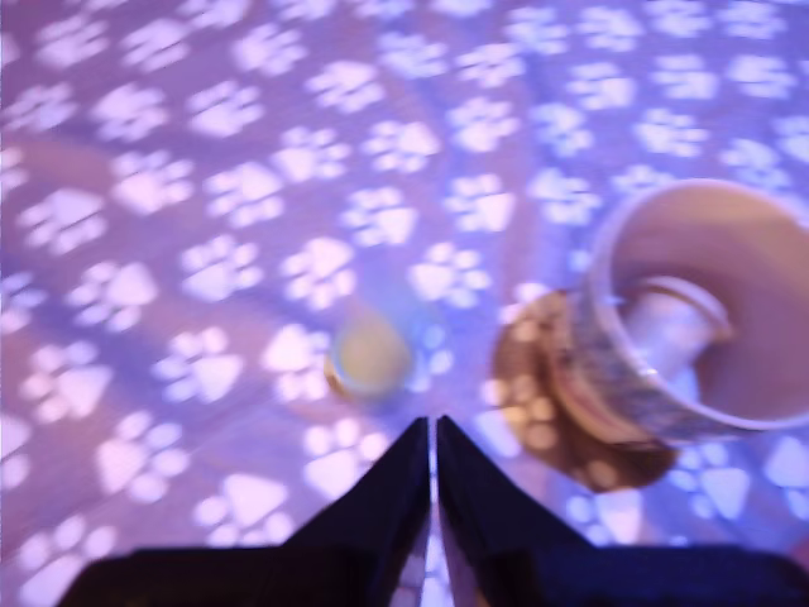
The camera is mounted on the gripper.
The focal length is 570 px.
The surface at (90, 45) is 0 centimeters above the work surface.
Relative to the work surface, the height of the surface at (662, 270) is 3 centimeters.
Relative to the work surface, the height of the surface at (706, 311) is 3 centimeters.
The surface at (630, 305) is 2 centimeters above the work surface.
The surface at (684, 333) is 3 centimeters above the work surface.
